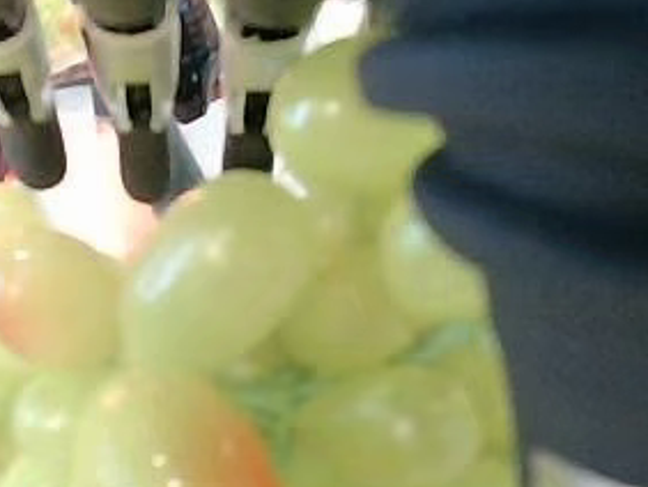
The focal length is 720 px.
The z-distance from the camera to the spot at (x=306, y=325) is 0.117m.
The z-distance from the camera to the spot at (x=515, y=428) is 0.071m.
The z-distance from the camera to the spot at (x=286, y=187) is 0.116m.
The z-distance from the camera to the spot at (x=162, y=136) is 0.159m.
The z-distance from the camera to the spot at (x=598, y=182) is 0.060m.
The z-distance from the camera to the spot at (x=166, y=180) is 0.171m.
